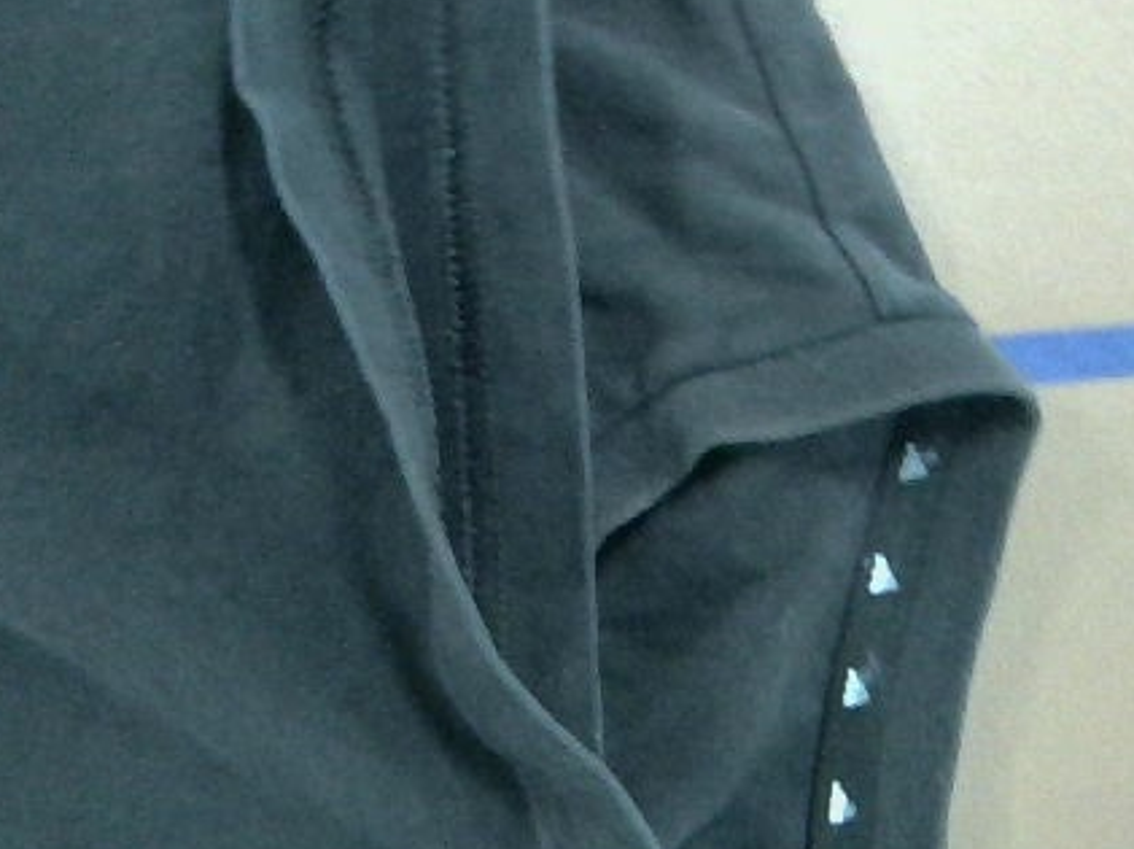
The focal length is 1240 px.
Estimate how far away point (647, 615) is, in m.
0.20
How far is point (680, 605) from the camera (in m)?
0.20
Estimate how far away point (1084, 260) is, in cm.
22.8
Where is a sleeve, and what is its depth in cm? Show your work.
Location: (814, 432)
Edge pixels: (593, 464), (1036, 430)
Apparent span = sqrt((1036 - 593)^2 + (464 - 430)^2) = 444 px
Real span: about 7.4 cm
Depth = focal length * real span / apparent span = 1240 * 7.4 / 444 = 20.7 cm
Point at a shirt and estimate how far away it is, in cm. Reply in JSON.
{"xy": [354, 437], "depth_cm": 19.1}
